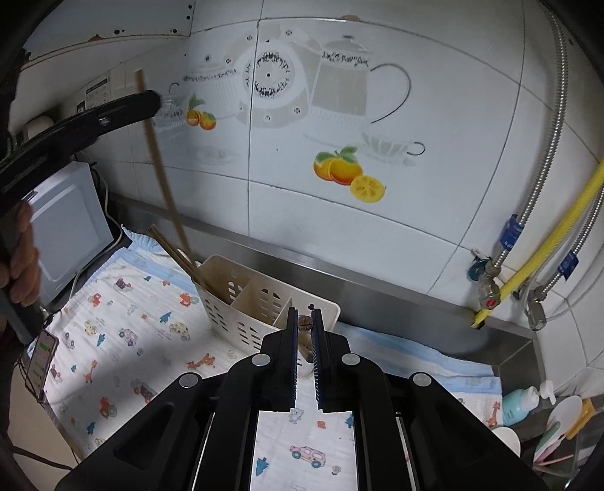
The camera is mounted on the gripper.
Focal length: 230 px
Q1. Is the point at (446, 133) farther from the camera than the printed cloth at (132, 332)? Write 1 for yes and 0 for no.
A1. 0

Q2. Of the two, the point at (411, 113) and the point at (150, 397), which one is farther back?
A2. The point at (150, 397).

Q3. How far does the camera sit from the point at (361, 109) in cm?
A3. 22.5 cm.

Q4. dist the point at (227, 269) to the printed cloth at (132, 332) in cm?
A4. 24.7 cm.

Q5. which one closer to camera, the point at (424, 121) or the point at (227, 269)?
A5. The point at (424, 121).

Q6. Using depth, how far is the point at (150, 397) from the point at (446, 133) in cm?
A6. 55.8 cm.

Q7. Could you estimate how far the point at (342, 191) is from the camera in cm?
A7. 30.1 cm.

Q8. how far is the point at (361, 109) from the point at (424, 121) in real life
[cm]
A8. 7.6 cm.

